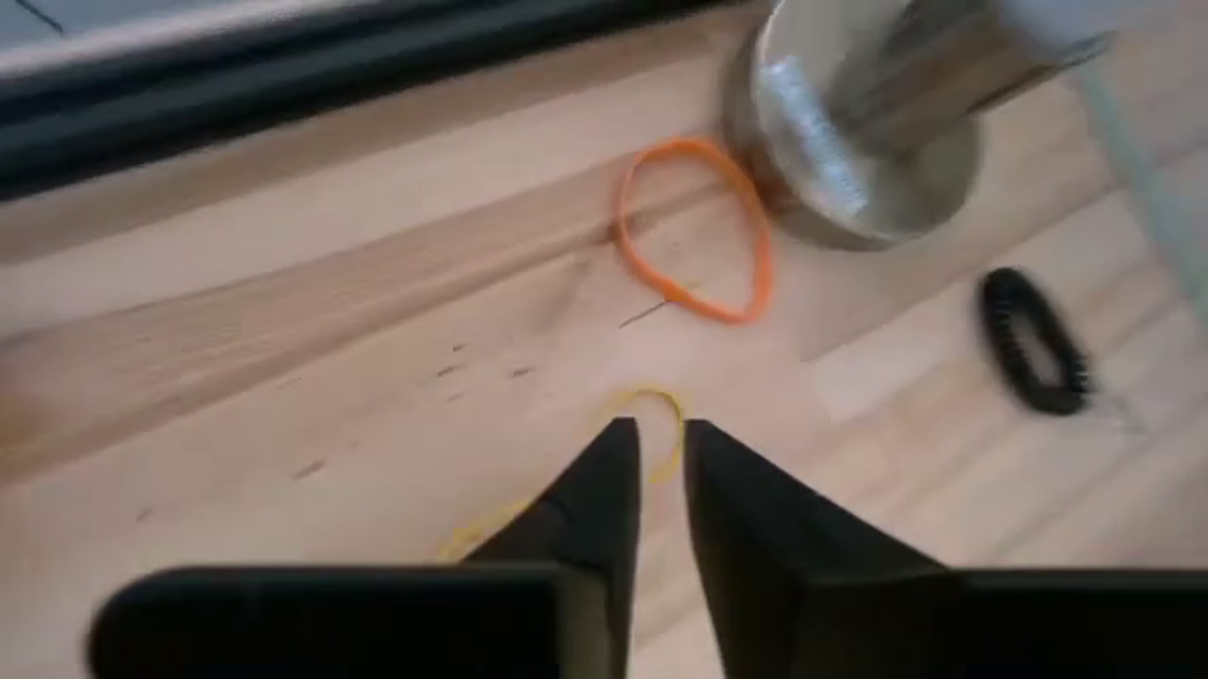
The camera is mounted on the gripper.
Query: What's the end-to-end length of the black coil at [1012, 300]? I need it in cm. Round it. Number only.
Result: 6
Query: Checking: how far is the black coil at [1012, 300] from my camera right now? I need it in cm. Round it. Number only.
Result: 23
